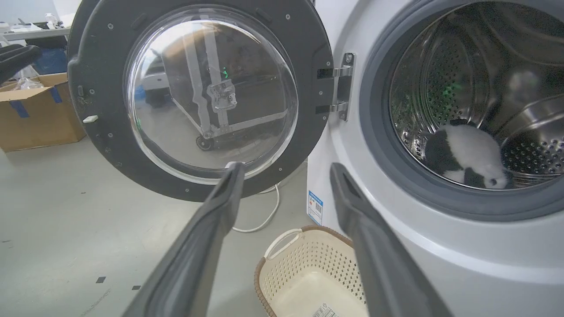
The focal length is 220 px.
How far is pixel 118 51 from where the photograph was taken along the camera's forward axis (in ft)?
1.031

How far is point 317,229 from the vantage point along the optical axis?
21.40 inches

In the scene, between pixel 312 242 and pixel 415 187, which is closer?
pixel 415 187

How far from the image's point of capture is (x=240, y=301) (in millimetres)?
547

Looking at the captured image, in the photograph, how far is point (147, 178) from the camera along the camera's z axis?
420mm

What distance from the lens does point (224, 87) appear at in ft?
1.144

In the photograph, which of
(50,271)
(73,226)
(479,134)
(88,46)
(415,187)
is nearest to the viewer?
(88,46)

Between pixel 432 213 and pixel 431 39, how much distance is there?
51.4 cm

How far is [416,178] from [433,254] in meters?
0.136

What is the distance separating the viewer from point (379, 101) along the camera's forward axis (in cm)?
43.6

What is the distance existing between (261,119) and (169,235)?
23.74 inches

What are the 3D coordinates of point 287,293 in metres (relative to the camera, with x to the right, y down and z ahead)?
(0.018, 0.352, 0.551)

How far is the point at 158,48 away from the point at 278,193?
68.0cm

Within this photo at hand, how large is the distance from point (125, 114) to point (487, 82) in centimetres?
81.3

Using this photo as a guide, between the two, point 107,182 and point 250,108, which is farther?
point 107,182

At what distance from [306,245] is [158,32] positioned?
0.542 m

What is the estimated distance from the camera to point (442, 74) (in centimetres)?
60.2

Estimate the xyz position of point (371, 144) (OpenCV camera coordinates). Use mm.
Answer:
(189, -25, 445)

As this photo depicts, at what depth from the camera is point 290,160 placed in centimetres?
48.8

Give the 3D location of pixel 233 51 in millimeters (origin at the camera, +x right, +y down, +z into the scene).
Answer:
(-72, -163, 330)

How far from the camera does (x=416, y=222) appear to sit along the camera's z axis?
0.403 metres

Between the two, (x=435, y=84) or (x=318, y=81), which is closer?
(x=318, y=81)

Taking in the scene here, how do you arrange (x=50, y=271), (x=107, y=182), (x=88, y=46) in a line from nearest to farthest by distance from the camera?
(x=88, y=46)
(x=50, y=271)
(x=107, y=182)
